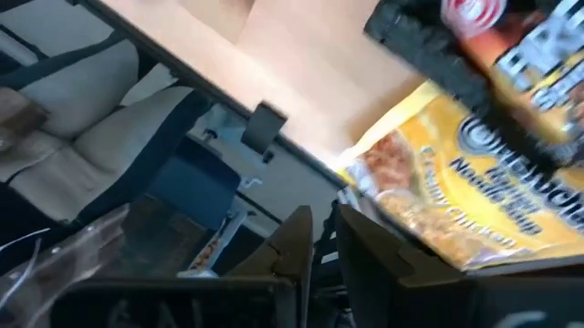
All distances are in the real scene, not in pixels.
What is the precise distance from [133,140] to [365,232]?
0.513 m

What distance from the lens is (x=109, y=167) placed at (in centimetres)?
48.0

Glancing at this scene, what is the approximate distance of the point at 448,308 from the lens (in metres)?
0.041

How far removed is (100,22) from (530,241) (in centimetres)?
35.4

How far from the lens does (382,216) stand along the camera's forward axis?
262mm

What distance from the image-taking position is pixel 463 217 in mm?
188

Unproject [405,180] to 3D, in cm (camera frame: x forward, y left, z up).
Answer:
(19.4, -7.4, -1.0)

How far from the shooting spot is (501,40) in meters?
0.122

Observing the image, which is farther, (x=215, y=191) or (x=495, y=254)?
(x=215, y=191)

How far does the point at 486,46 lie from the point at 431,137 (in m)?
0.056

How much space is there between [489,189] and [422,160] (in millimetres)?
40

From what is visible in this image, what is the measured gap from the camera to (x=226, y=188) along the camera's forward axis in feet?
3.160

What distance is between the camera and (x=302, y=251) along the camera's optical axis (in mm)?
69

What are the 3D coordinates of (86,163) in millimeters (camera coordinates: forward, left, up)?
(467, 332, 5)

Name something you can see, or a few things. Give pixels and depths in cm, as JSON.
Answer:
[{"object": "dark packet", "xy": [474, 46], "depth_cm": 12.7}, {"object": "yellow packet", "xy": [457, 190], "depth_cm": 17.6}]

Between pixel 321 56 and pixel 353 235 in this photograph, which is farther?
pixel 321 56

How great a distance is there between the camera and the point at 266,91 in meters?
0.223

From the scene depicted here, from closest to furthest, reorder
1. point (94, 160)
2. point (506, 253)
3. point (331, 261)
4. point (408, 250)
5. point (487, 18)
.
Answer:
point (408, 250), point (487, 18), point (506, 253), point (331, 261), point (94, 160)
